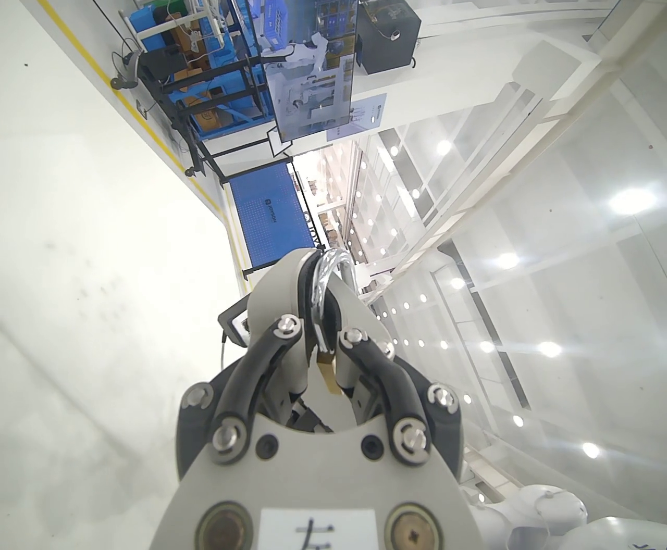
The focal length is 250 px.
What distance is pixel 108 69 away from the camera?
1.532 meters

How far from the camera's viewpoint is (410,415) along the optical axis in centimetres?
6.4

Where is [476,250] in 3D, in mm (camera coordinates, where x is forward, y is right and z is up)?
(4468, 2758, 445)

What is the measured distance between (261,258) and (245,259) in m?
0.234

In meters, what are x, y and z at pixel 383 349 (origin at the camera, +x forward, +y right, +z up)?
(0.091, 0.022, -0.027)

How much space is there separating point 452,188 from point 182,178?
415.3cm

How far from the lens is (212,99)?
2.238 meters

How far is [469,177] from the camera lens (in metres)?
3.948

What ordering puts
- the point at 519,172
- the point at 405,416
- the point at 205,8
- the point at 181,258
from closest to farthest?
the point at 405,416
the point at 181,258
the point at 205,8
the point at 519,172

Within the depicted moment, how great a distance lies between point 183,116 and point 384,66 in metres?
2.258

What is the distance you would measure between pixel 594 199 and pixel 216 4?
4610 millimetres

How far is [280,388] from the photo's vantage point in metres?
0.087

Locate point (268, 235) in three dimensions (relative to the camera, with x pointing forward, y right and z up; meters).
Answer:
(3.440, -0.773, 0.547)

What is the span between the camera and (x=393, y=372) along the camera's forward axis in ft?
0.253

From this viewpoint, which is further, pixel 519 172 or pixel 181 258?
pixel 519 172

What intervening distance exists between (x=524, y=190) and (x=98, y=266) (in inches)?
184.18

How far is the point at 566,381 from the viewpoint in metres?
3.397

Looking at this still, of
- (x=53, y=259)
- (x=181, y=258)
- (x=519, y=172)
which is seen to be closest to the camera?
(x=53, y=259)

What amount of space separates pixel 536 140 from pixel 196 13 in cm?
420.1

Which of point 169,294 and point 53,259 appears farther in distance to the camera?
point 169,294

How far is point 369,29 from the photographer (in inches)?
95.65

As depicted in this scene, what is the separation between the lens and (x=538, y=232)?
341.5 cm

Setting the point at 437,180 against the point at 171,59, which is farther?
the point at 437,180
